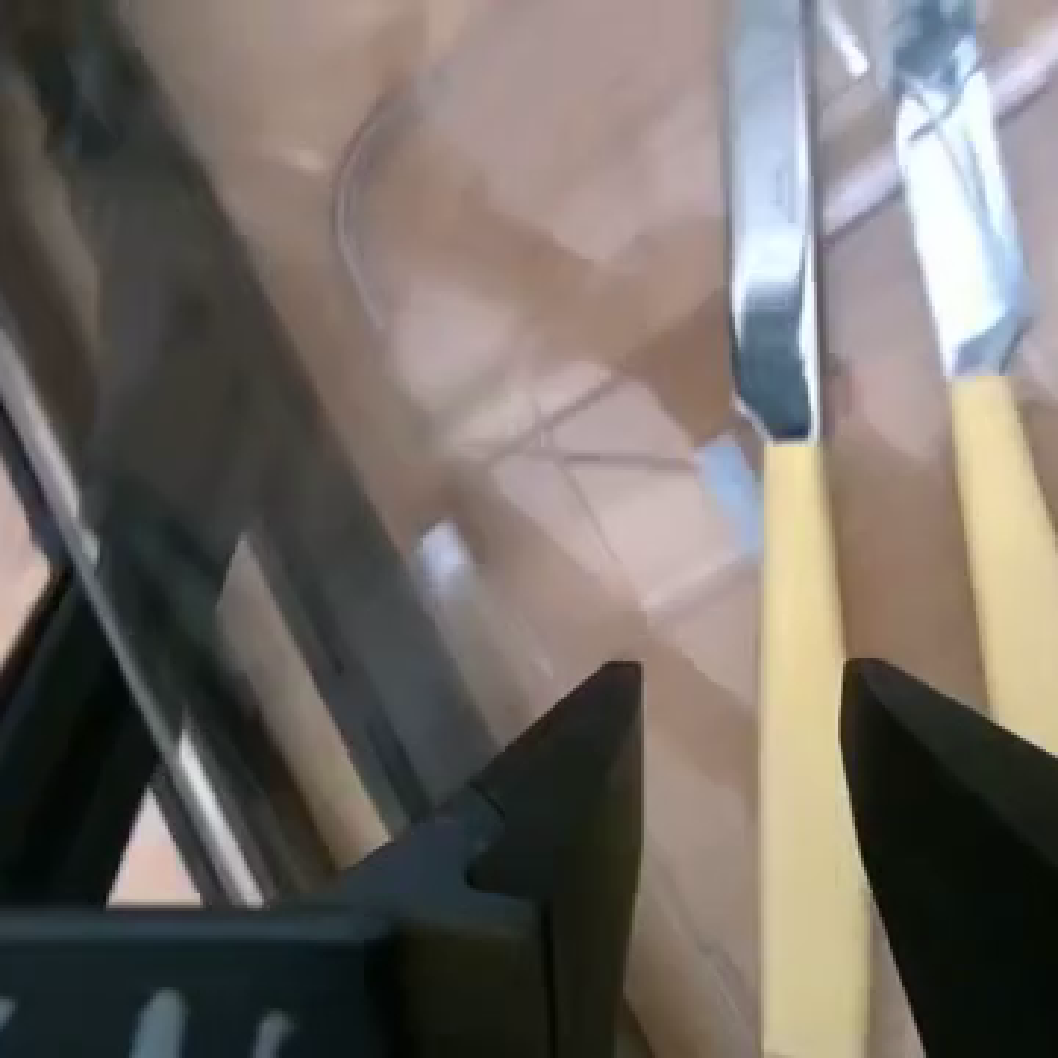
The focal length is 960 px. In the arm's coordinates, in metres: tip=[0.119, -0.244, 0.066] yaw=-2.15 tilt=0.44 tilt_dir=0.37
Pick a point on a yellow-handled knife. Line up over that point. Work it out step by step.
Yellow-handled knife: at (792, 636)
Spot straight below the gripper: (856, 598)
Error right in the image ~ -0.011 m
Error up in the image ~ -0.007 m
Image right, in the arm's axes = (cos(yaw), sin(yaw)) = (cos(-2.15), sin(-2.15)) = (-0.547, -0.837)
Image up, in the arm's axes = (-sin(yaw), cos(yaw)) = (0.837, -0.547)
Move = error right * image right + error up * image up = -0.011 * (-0.547, -0.837) + (-0.007) * (0.837, -0.547) = (0.000, 0.013) m
Goal = tip + move = (0.119, -0.244) + (0.000, 0.013) = (0.119, -0.231) m
Distance to move = sqrt(0.000**2 + 0.013**2) = 0.013 m
Lined up to begin with (within 0.02 m)? 0.013 < 0.02, so yes
